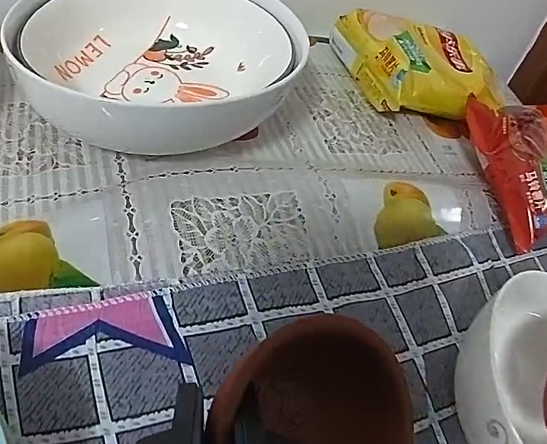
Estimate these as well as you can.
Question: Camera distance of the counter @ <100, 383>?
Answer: Along the camera's viewing axis, the counter @ <100, 383> is 19.2 cm out.

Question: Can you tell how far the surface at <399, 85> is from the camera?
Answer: The surface at <399, 85> lies at roughly 34.9 cm from the camera.

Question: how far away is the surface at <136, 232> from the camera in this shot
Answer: The surface at <136, 232> sits 24.3 cm from the camera.

